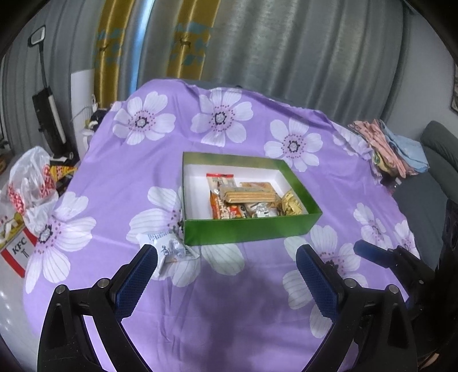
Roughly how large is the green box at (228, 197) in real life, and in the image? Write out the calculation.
True size ~ 28.0 cm
Edge pixels: (183, 199), (310, 195)
Size in pixels = sqrt((310 - 183)**2 + (199 - 195)**2) = 127 px
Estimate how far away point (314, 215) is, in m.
0.314
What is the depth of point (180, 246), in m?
0.249
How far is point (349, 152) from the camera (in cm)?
59.1
